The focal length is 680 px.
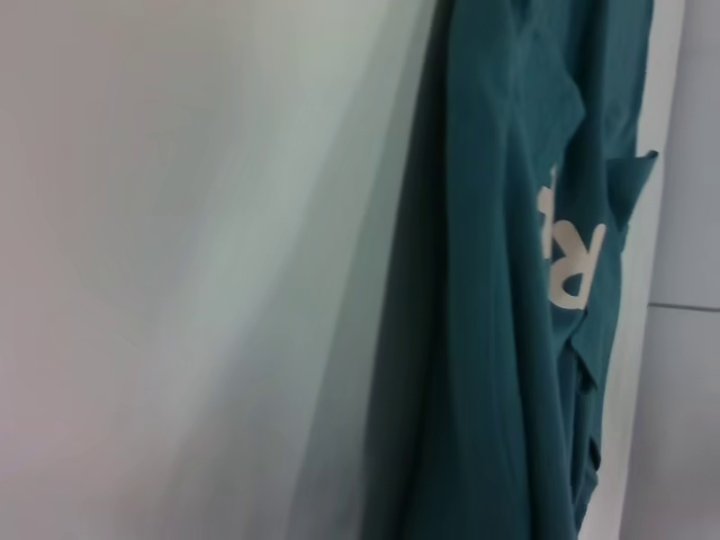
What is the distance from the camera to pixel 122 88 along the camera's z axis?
0.404 ft

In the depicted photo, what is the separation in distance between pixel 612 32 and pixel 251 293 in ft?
1.484

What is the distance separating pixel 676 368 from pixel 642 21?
471mm

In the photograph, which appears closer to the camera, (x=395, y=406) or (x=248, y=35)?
(x=248, y=35)

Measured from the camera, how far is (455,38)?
0.231 metres

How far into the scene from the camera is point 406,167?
0.226 metres

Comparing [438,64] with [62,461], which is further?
[438,64]

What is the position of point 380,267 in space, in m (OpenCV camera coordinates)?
(0.009, -0.002, 0.216)

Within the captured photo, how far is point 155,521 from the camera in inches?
5.53

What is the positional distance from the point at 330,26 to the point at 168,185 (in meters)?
0.072

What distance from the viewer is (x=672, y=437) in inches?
34.68

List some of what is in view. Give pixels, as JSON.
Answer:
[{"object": "shirt", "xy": [495, 339]}]

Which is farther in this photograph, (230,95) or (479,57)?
(479,57)

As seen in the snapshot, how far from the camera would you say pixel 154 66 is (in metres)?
0.129

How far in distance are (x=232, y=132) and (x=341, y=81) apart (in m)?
0.049

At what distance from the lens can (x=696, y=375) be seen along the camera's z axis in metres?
0.886

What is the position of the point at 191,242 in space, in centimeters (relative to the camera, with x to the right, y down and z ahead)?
(-3.3, -0.7, 14.2)

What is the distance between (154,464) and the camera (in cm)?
13.9
